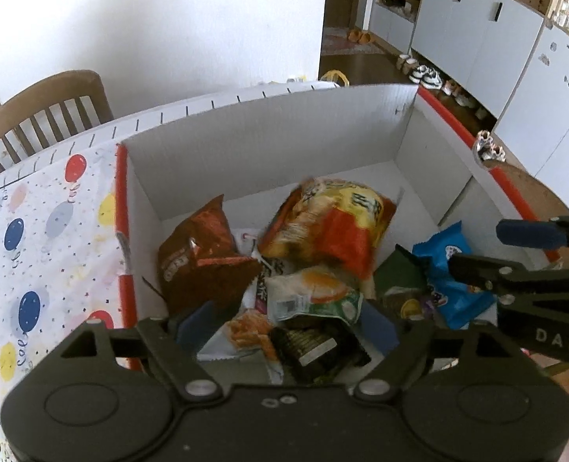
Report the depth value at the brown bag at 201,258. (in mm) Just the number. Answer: 192
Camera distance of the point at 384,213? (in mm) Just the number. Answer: 215
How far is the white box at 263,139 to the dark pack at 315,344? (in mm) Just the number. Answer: 169
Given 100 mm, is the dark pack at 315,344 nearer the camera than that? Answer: no
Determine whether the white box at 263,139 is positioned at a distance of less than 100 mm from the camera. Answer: no
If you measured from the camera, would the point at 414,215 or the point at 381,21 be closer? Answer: point at 414,215
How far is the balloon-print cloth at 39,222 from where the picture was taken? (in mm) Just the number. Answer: 276
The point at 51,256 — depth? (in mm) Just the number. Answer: 253
